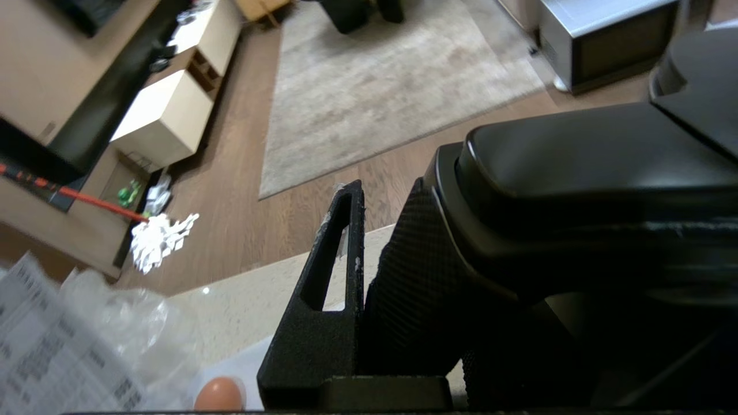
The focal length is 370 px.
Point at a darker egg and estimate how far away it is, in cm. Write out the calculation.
Position in the image: (219, 394)
Edges: (199, 393), (242, 394)
Size in the image = sqrt((242 - 199)^2 + (394 - 393)^2) = 43 px
Actual size ≈ 4.2 cm
Distance = focal length * actual size / size in the image = 370 * 4.2 / 43 = 36.1 cm
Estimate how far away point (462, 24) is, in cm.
228.3
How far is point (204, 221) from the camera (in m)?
2.176
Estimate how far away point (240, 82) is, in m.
3.184
